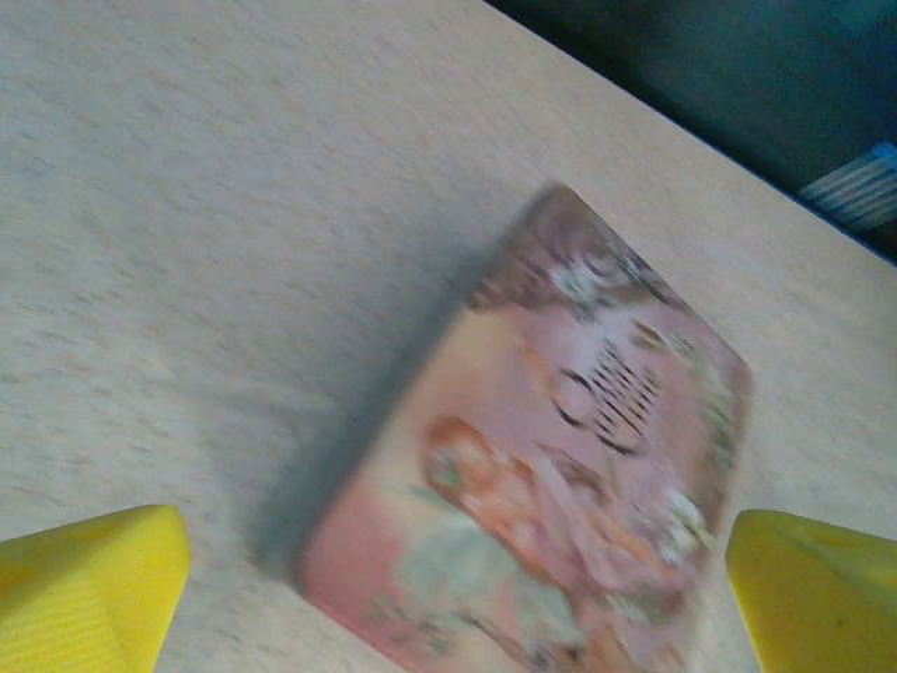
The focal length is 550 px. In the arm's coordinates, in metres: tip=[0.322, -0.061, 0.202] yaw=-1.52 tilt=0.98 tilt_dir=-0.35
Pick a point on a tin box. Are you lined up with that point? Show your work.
Tin box: at (547, 463)
Going straight down, the gripper lands at: (242, 551)
Offset right in the image ≈ 0.108 m
Offset up in the image ≈ 0.038 m
Image right, in the arm's axes = (cos(yaw), sin(yaw)) = (cos(-1.52), sin(-1.52)) = (0.051, -0.999)
Image up, in the arm's axes = (-sin(yaw), cos(yaw)) = (0.999, 0.051)
Move = offset right * image right + offset up * image up = 0.108 * (0.051, -0.999) + 0.038 * (0.999, 0.051) = (0.043, -0.106) m
Goal = tip + move = (0.322, -0.061) + (0.043, -0.106) = (0.365, -0.167) m
Distance to move = sqrt(0.043^2 + (-0.106)^2) = 0.114 m
Lined up (within 0.02 m)? 0.114 >= 0.02, so no
